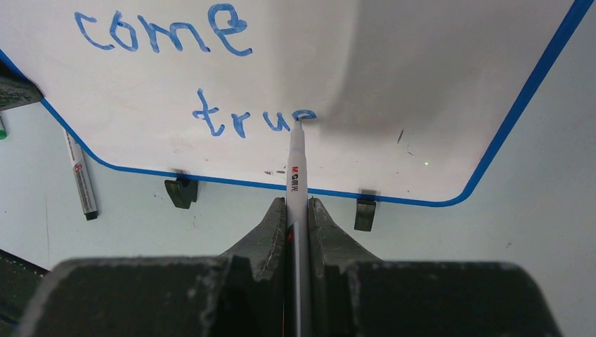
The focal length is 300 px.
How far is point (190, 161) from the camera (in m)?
0.236
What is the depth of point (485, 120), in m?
0.156
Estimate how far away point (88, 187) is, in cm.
29.0
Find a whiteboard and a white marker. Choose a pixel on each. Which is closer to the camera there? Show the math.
Whiteboard: pixel (178, 81), depth ≈ 17.5 cm
White marker: pixel (296, 187), depth ≈ 13.5 cm
Depths: 13.5 < 17.5
Answer: white marker
